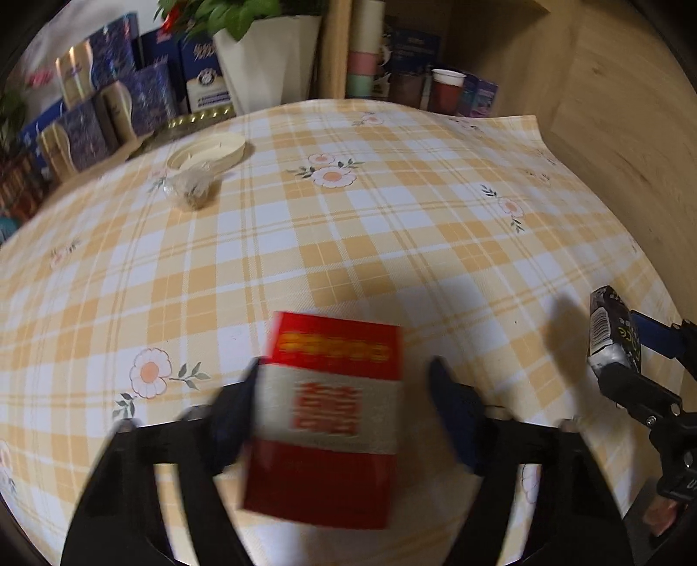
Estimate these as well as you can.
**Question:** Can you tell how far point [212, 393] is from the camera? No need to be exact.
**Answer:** Depth: 11 centimetres.

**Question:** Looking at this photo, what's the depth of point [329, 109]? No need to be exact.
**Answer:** About 33 centimetres from the camera.

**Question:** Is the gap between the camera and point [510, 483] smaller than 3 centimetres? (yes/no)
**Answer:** No

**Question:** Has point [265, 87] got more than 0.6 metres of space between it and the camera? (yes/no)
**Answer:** No

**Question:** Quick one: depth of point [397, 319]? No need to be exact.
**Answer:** 15 centimetres from the camera.

